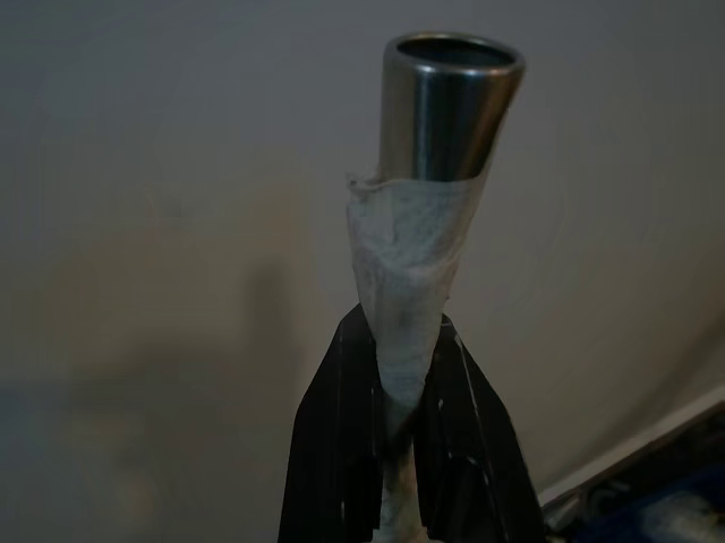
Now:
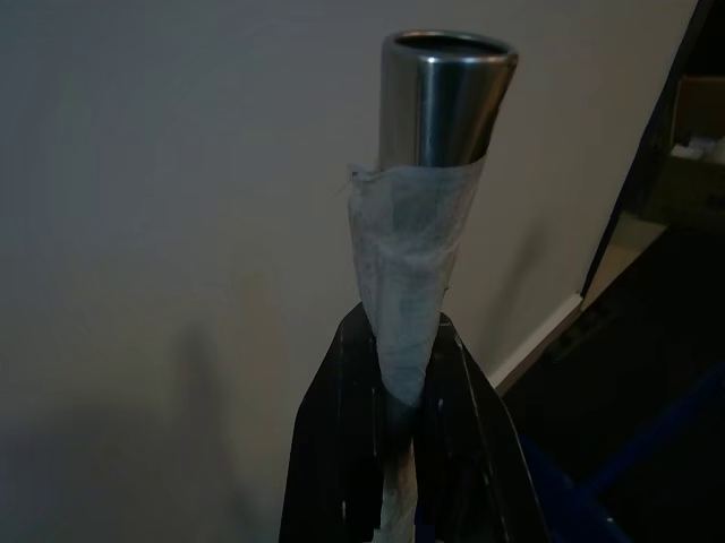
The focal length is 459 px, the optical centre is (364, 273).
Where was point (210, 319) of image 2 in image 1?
hidden
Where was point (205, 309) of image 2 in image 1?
hidden
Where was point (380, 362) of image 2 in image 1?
on the gripper
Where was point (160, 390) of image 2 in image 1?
hidden
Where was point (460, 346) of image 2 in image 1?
on the gripper
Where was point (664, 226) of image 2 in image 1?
out of view
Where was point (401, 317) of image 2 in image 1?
moved
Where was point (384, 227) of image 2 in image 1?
moved
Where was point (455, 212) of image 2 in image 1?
on the gripper
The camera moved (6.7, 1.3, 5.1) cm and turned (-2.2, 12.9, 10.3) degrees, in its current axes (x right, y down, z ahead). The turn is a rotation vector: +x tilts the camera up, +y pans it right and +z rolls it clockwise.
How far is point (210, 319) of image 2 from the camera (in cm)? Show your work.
Match in image 1: hidden, so can't triangulate
Depth by eye ~ 23.5 cm
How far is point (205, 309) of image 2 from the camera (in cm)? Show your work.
Match in image 1: hidden, so can't triangulate
Depth by eye ~ 22.9 cm
